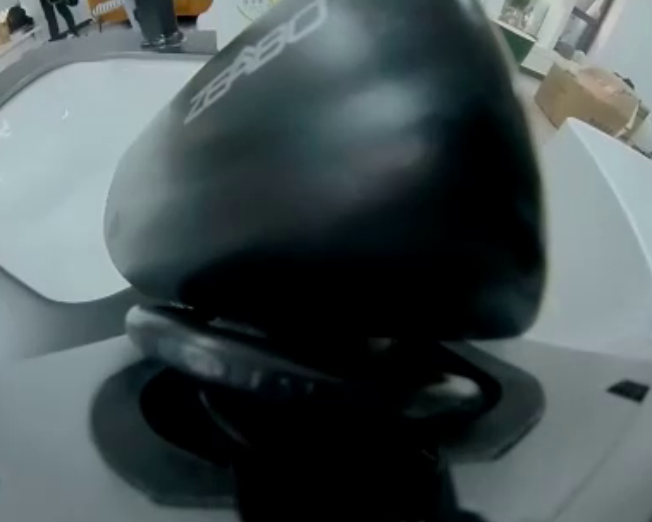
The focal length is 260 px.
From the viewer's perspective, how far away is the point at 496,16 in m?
1.865

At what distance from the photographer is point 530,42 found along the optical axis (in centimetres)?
174.8

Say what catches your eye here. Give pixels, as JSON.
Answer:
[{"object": "basin", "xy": [49, 192]}, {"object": "hair dryer", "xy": [339, 157]}]

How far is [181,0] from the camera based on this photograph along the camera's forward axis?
1.578m

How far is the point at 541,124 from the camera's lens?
5.929 feet
